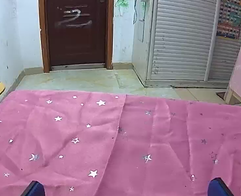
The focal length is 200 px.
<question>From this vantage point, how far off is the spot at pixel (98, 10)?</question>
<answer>2.40 m</answer>
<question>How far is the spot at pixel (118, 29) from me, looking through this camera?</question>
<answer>2.50 m</answer>
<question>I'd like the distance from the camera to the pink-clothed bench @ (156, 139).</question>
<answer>0.25 m</answer>
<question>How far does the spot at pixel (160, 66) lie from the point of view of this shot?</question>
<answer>2.15 m</answer>
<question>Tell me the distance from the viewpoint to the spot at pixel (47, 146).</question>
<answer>0.23 m</answer>
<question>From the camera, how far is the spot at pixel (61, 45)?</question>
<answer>2.51 m</answer>
